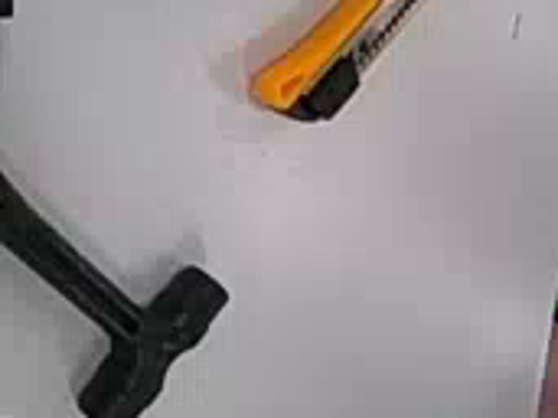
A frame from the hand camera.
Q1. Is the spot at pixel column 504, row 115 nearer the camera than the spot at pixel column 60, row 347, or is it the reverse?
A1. the spot at pixel column 60, row 347

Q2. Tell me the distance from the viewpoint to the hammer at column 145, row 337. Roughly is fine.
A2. around 262 mm

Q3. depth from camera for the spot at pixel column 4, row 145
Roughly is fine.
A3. around 217 mm

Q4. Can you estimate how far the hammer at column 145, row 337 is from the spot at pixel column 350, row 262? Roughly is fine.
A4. around 158 mm

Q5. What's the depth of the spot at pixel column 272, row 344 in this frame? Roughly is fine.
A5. around 362 mm

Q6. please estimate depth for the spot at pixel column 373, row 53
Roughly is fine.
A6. around 312 mm

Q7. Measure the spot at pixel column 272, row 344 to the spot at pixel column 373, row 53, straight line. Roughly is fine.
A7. around 153 mm

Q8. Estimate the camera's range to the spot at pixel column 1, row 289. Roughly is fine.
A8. around 233 mm

